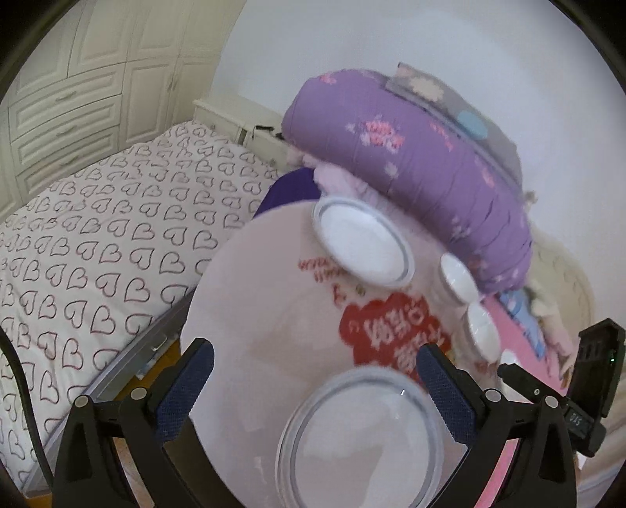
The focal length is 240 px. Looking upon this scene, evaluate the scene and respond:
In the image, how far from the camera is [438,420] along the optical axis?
0.799 ft

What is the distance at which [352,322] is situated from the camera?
12.12 inches

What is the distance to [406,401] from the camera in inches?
10.05

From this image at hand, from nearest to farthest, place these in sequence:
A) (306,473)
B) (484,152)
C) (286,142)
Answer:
(306,473) → (484,152) → (286,142)

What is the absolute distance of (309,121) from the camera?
634 millimetres

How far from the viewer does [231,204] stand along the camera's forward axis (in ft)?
3.21

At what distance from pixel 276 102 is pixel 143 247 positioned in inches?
46.89

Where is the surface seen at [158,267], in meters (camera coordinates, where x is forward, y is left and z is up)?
(0.681, 0.470, 0.020)

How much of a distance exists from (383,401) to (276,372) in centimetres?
12.3

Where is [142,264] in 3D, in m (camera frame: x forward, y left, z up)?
(0.657, 0.523, 0.029)

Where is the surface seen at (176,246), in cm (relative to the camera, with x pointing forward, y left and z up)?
(75.2, 44.4, 9.1)

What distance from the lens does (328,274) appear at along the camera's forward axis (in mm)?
335

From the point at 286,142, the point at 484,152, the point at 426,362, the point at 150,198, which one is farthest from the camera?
the point at 286,142

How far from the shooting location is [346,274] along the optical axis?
1.157ft

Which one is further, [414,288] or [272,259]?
[414,288]

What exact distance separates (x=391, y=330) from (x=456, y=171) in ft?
1.79

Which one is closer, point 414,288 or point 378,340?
point 378,340

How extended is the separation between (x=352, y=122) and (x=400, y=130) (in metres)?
0.14

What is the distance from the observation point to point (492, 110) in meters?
0.76

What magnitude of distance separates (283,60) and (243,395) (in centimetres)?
161.8

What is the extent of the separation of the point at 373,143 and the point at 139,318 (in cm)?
80.5

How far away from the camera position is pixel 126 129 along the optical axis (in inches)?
40.73

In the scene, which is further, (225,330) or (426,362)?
(225,330)
